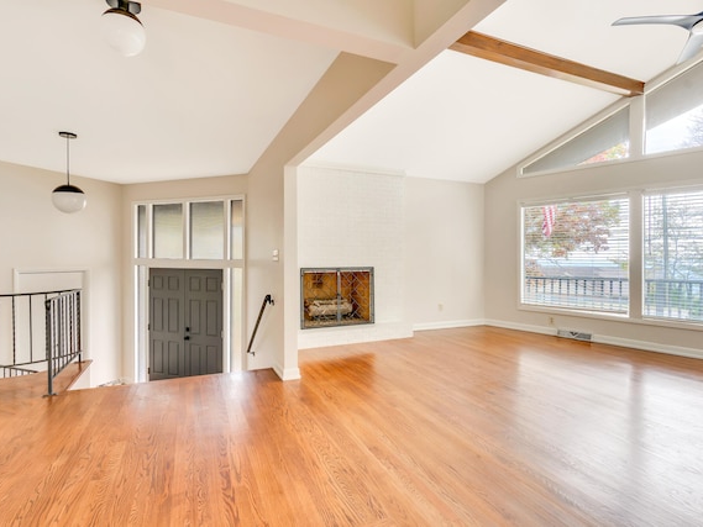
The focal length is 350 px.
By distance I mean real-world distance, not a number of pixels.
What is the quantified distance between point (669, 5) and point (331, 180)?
4.20 meters

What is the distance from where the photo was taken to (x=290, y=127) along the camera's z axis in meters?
3.58

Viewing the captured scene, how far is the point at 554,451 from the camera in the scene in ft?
7.90

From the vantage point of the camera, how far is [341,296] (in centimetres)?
555

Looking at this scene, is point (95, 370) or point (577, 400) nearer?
point (577, 400)

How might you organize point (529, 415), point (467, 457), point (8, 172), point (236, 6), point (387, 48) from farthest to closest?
point (8, 172) → point (529, 415) → point (467, 457) → point (387, 48) → point (236, 6)

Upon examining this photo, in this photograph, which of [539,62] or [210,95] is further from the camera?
[539,62]

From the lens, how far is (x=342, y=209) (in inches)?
216

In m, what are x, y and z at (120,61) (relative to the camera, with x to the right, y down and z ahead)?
(-1.66, -1.45, 2.47)

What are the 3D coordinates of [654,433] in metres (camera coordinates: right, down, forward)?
(2.27, 1.28, 2.65)

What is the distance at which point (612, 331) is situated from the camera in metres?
5.37

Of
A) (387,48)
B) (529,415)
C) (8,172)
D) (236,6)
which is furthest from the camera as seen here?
(8,172)

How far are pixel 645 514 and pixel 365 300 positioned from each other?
4142mm

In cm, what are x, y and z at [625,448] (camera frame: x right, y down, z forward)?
(190, 129, 244)

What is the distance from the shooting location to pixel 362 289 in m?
5.71

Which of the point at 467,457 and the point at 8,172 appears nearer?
the point at 467,457

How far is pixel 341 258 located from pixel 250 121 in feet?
8.10

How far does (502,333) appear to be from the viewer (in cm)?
611

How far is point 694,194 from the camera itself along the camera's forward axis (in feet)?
15.5

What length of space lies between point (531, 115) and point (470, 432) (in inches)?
183

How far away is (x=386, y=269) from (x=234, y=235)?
8.76ft

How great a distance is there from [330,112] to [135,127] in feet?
7.65

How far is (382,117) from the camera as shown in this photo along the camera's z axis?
181 inches
